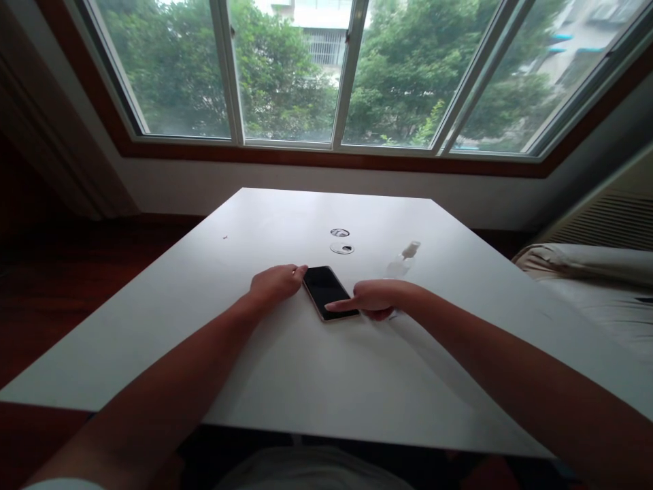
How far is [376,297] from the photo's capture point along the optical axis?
0.34 metres

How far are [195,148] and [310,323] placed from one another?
2.08 meters

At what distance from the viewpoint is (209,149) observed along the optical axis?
171.6 centimetres

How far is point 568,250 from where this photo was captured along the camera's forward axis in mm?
1285

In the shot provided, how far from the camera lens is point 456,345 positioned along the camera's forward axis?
0.28m

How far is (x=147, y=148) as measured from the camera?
144.6 centimetres

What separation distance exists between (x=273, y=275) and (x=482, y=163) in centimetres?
250.5

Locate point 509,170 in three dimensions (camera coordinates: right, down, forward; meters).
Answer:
(1.661, -0.902, 2.153)

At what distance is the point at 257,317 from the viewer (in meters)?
0.31

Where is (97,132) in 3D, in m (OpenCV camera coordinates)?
(-1.583, -1.035, 1.281)

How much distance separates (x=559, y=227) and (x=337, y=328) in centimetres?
275.3

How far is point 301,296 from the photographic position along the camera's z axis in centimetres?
41.6

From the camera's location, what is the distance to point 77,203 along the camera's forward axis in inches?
68.40

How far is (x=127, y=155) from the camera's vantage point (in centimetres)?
143.0

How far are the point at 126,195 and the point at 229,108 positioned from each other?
1.48 meters

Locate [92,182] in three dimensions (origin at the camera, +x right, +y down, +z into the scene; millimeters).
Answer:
(-1960, -696, 1546)

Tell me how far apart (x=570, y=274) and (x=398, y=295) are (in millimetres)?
1513
